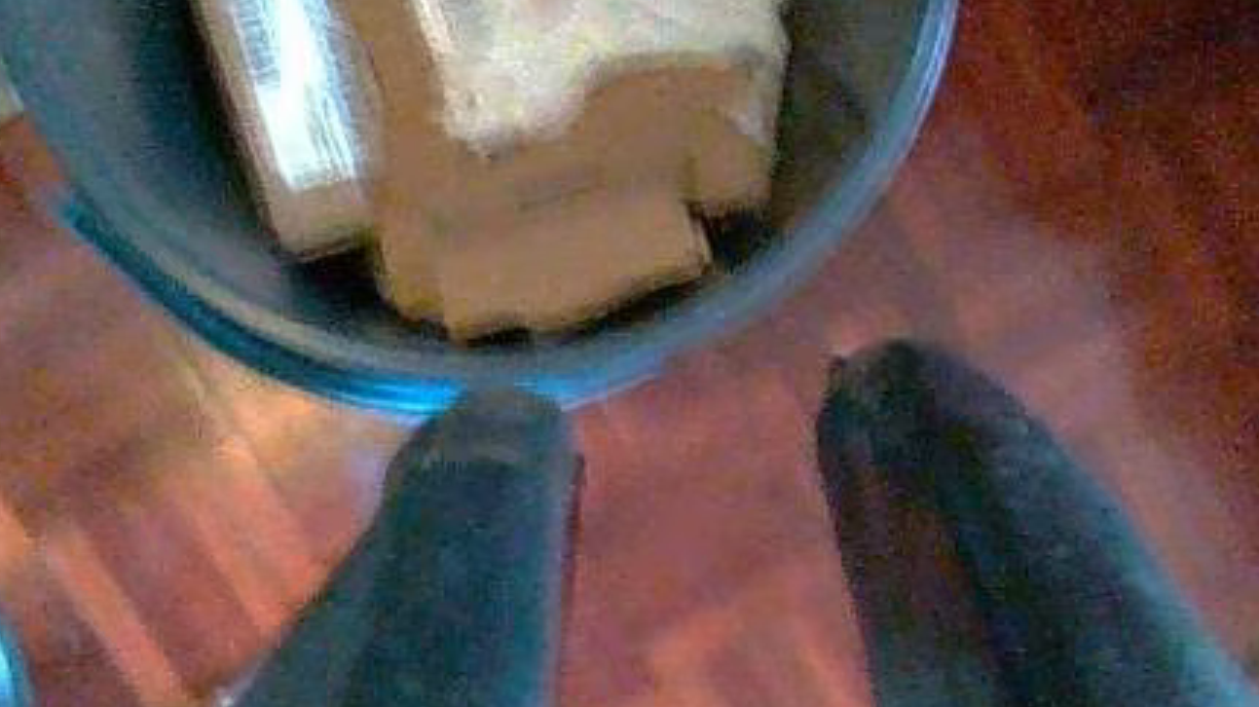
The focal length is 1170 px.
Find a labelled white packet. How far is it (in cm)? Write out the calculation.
Location: (273, 74)
Opposite edges: (222, 91), (353, 48)
Size in pixels = √((353 − 222)² + (91 − 48)²) = 138 px
Real size ≈ 5.1 cm
Distance = focal length × real size / size in pixels = 1170 × 5.1 / 138 = 43.2 cm
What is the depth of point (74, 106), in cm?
35.4
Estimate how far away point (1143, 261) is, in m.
0.697
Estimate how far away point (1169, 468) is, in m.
0.711
